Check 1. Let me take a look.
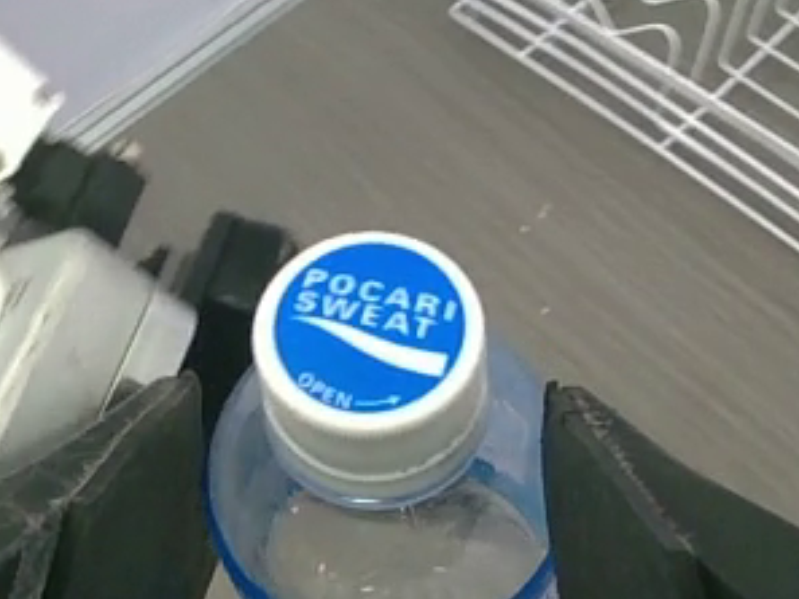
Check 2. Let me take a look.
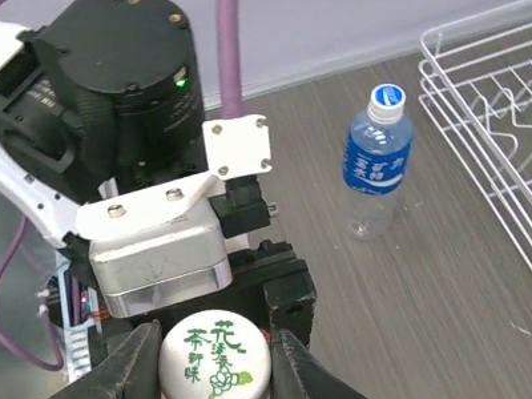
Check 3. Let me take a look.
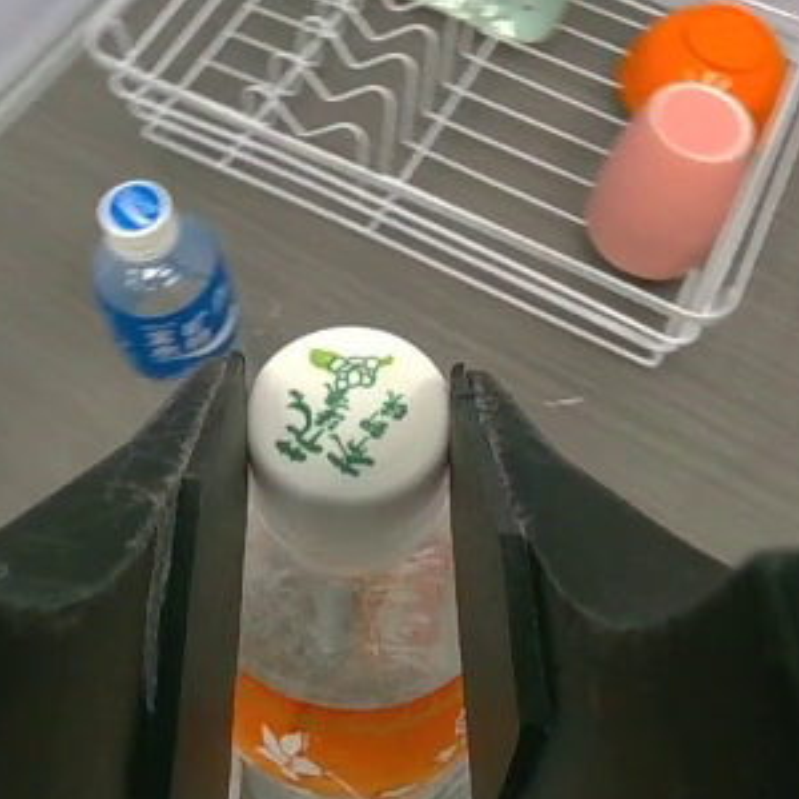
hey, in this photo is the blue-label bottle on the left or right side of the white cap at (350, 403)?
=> left
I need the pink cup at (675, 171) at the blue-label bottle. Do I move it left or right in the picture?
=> left
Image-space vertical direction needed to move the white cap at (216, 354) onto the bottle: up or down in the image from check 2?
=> up
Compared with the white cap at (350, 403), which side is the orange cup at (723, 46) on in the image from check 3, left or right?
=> right
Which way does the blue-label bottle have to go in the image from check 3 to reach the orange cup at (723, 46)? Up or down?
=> up
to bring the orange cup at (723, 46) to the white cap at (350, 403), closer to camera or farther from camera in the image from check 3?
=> closer
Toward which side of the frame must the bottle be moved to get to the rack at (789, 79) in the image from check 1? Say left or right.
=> right
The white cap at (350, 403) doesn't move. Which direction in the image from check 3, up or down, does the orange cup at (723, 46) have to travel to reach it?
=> down
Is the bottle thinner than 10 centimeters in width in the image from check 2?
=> Yes.
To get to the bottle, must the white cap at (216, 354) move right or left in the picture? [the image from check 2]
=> right
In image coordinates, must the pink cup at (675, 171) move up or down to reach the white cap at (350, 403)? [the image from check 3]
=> down
